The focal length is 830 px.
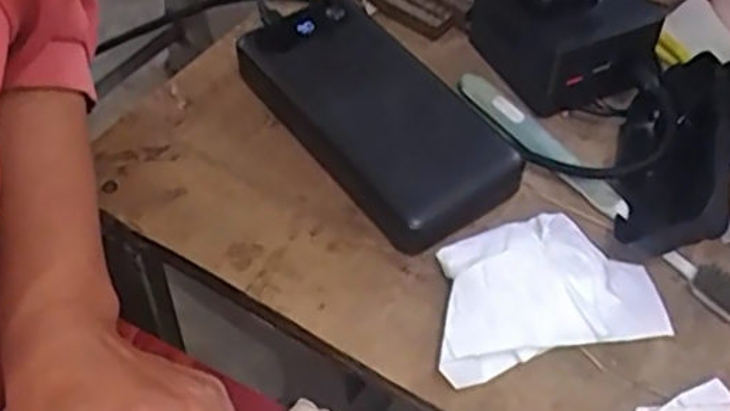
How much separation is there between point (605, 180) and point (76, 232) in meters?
0.247

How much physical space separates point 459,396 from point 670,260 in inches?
4.86

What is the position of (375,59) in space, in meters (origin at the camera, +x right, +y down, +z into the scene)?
(0.005, -0.076, 0.432)

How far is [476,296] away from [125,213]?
0.561ft

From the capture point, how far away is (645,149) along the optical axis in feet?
1.383

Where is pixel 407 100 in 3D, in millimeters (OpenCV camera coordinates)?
(22, -53, 417)

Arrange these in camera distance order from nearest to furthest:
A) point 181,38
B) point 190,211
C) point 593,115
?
point 190,211 → point 593,115 → point 181,38

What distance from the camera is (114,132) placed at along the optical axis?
16.83 inches

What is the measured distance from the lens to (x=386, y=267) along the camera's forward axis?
380mm

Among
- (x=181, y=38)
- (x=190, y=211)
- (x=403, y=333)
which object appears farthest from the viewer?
(x=181, y=38)

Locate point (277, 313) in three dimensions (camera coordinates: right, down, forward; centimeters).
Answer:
(-3.8, 4.7, 36.3)

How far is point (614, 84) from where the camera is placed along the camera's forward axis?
43.4 cm

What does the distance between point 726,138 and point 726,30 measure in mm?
129

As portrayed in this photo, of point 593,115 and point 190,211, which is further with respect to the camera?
point 593,115

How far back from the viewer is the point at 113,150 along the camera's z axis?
16.48 inches

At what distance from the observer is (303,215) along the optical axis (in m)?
0.394

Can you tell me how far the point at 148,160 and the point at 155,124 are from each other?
0.026m

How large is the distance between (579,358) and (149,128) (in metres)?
0.241

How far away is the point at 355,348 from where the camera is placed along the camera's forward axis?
1.148ft

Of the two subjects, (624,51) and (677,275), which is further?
(624,51)

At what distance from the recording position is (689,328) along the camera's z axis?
35.9cm

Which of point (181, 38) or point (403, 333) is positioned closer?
point (403, 333)

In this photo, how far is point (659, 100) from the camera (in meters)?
0.416
